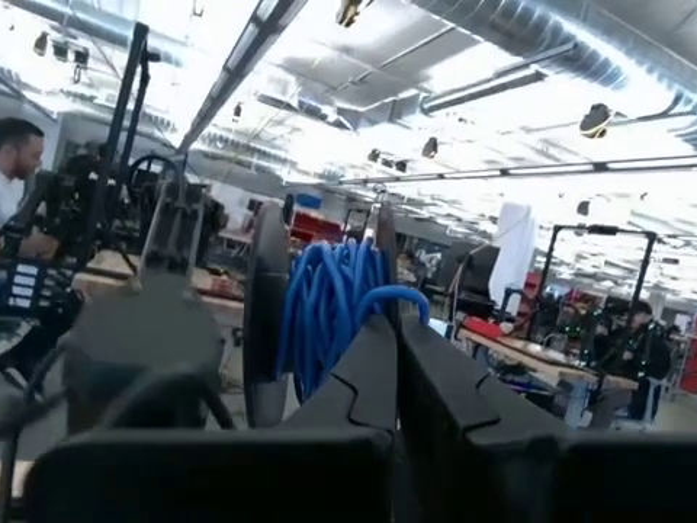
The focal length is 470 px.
Compute the depth of point x=474, y=25 in camera coordinates. Answer: Looks like 2.74 m.
Compute the depth of point x=523, y=388 in camera coordinates. Answer: Looks like 3.06 m.
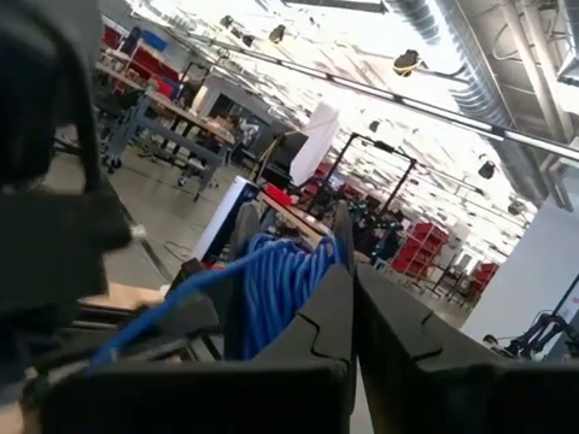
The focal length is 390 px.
Compute the depth of point x=17, y=30 in camera coordinates. Answer: Looks like 0.12 m.
Compute the depth of point x=477, y=68 in camera coordinates. Answer: Looks like 3.42 m.
